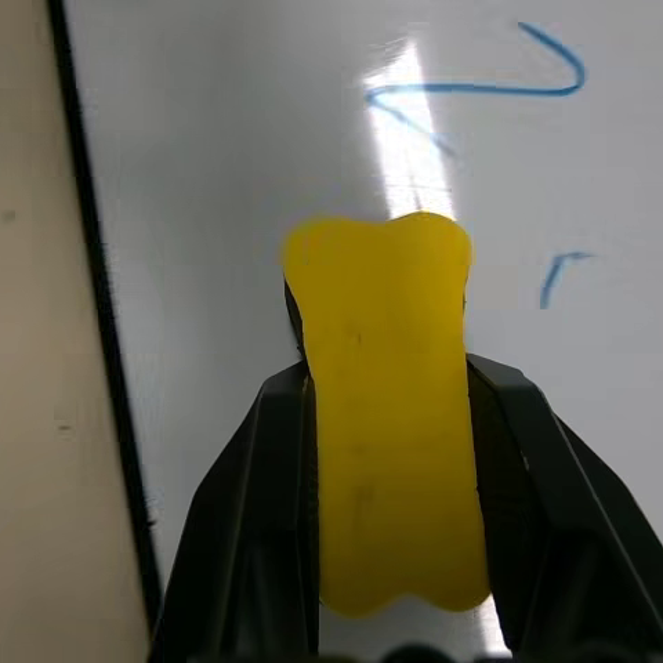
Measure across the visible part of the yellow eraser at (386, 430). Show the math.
True span: about 5.8 cm
Edges: (375, 222), (395, 599)
Span in pixels = sqrt((395 - 375)^2 + (599 - 222)^2) = 378 px
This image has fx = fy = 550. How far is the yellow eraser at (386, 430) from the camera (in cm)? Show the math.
Depth = focal length * true span / span in pixels = 550 * 5.8 / 378 = 8.4 cm
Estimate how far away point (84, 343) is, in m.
0.125
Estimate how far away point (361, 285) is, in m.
0.090
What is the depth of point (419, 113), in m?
0.128
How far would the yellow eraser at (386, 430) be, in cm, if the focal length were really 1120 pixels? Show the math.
Depth = focal length * true span / span in pixels = 1120 * 5.8 / 378 = 17.2 cm
